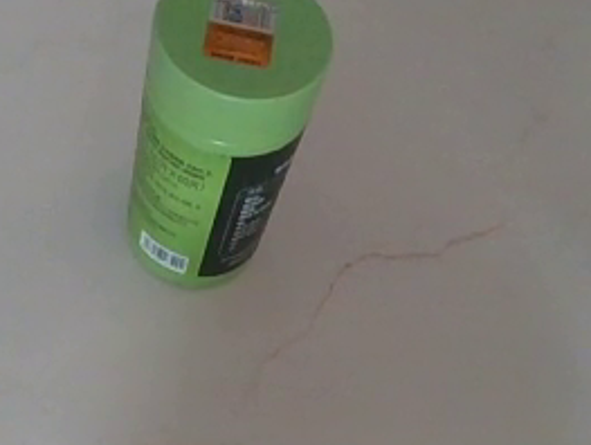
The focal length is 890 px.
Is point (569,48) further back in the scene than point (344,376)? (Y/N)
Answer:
Y.
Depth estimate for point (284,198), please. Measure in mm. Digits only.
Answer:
341
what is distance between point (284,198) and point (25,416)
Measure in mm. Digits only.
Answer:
128
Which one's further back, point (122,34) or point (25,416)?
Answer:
point (122,34)
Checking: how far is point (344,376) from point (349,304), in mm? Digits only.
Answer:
28
